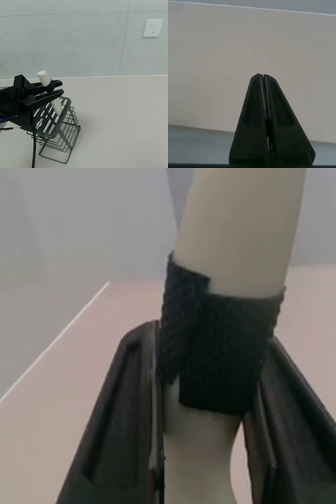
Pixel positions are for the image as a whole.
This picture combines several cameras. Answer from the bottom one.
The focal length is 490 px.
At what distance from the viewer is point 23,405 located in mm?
785

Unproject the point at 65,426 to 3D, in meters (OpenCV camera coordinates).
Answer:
(-0.153, 0.134, 0.714)

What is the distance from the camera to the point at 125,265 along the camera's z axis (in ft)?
4.397

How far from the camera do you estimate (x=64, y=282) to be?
102.5 cm

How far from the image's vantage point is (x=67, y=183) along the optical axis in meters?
1.038

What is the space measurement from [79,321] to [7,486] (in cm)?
48.5

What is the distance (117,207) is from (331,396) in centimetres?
86.0

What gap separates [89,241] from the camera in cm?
113.3

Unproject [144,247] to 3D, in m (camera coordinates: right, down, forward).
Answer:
(-0.073, -0.268, 1.486)

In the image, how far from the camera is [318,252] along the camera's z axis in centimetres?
246.2

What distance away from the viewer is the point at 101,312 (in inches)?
41.36

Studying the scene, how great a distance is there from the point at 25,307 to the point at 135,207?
0.652 m

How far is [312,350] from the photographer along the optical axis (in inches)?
29.74
